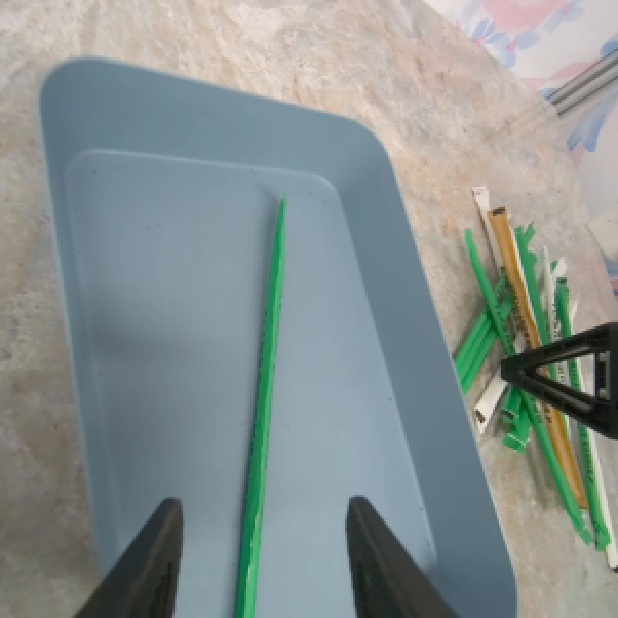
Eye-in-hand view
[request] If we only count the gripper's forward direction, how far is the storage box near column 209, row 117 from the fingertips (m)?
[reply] 0.126m more.
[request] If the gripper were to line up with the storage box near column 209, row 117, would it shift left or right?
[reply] Left, as far as I can tell.
